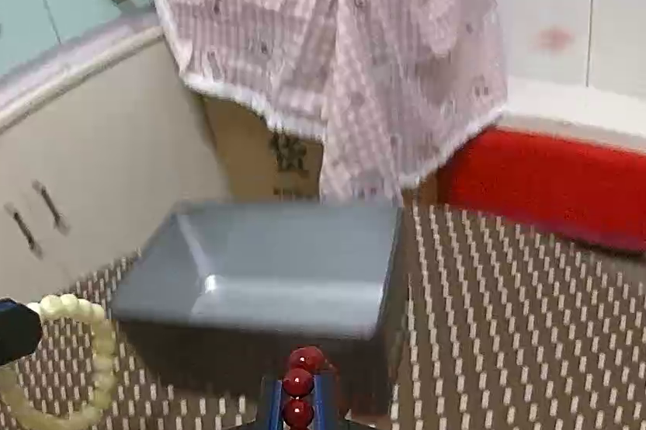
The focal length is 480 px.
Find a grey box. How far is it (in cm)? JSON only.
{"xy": [227, 287], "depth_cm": 33.8}
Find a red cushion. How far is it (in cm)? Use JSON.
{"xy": [602, 195], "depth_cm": 107.0}
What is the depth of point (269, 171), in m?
1.138
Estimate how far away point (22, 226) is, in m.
0.800
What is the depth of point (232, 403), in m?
0.267
